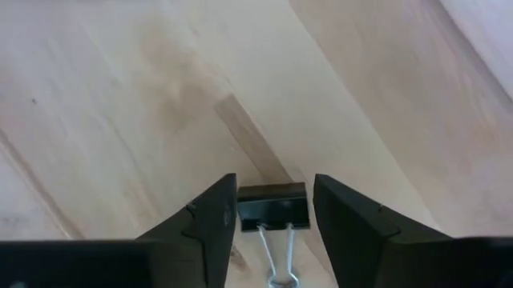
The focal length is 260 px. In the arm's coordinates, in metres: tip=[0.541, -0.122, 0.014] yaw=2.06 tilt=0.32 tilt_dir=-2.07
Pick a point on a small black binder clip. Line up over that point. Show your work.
Small black binder clip: pixel (272, 207)
Where the gripper would land: (281, 181)
Offset right in the picture: about -0.003 m
Offset up in the picture: about -0.010 m
Picture right, in the arm's axes = (cos(yaw), sin(yaw)) = (cos(2.06), sin(2.06)) = (-0.470, 0.883)
Picture up, in the arm's axes = (-sin(yaw), cos(yaw)) = (-0.883, -0.470)
Move = offset right * picture right + offset up * picture up = -0.003 * (-0.470, 0.883) + (-0.010) * (-0.883, -0.470) = (0.010, 0.002) m
New position = tip + move = (0.541, -0.122) + (0.010, 0.002) = (0.551, -0.120) m
Distance to move = sqrt(0.010^2 + 0.002^2) = 0.010 m
Lined up already (within 0.02 m)? 0.010 < 0.02, so yes
